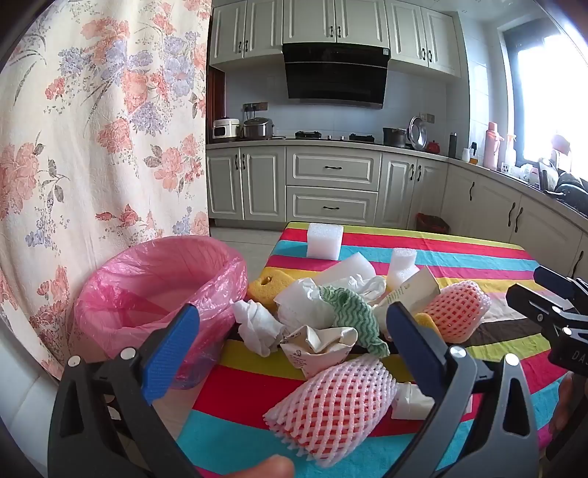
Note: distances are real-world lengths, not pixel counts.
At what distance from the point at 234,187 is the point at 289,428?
191.0 cm

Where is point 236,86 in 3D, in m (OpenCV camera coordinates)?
(-0.589, -1.644, 1.946)

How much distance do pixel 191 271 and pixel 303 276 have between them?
0.210 m

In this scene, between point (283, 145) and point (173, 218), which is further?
point (283, 145)

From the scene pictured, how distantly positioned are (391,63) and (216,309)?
2.240 m

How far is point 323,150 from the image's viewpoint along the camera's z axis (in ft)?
5.308

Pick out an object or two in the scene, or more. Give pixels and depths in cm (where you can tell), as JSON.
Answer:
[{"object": "floral curtain", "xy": [92, 129]}, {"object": "green-and-white cloth", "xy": [349, 313], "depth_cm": 22.2}, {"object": "small dark bin", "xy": [432, 223], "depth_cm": 151.3}, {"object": "striped tablecloth", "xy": [459, 250], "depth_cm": 46.6}, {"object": "pink bag", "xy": [162, 294], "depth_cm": 39.3}]

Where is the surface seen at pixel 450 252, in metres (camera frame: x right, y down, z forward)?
(0.386, 0.026, 0.456)

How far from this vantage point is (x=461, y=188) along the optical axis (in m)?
1.279

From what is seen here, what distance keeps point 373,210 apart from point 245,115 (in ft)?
5.229

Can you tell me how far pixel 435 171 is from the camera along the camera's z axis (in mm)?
1493

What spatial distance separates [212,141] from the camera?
1856mm

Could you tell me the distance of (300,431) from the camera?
133 millimetres

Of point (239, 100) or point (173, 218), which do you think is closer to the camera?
point (173, 218)

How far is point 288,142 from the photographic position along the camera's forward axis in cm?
163.3

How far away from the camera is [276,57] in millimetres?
1534

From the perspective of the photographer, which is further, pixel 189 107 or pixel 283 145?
pixel 283 145

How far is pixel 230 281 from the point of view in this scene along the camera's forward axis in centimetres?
25.9
